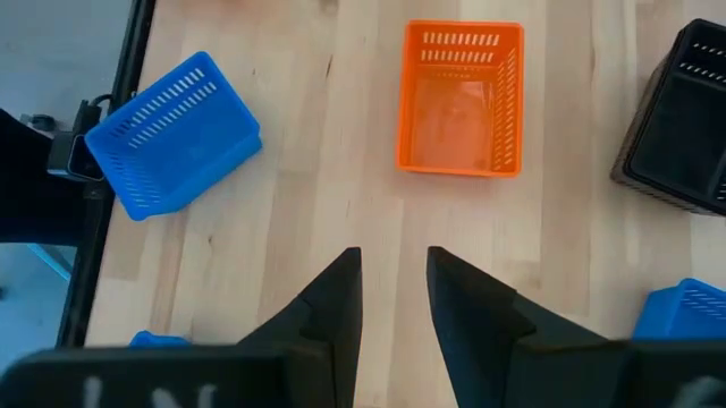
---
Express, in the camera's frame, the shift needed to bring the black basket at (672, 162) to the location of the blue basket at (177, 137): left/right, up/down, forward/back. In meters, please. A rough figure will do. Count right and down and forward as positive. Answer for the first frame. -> [-0.52, -0.04, +0.07]
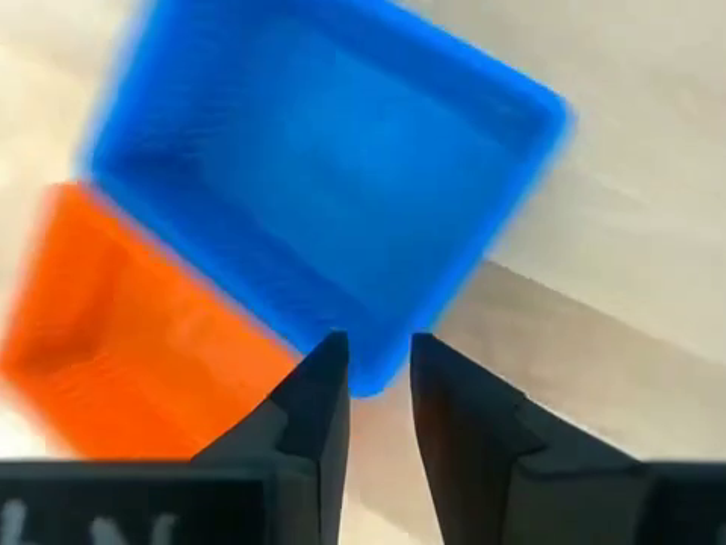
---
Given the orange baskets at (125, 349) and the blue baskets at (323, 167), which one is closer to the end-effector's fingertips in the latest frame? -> blue baskets
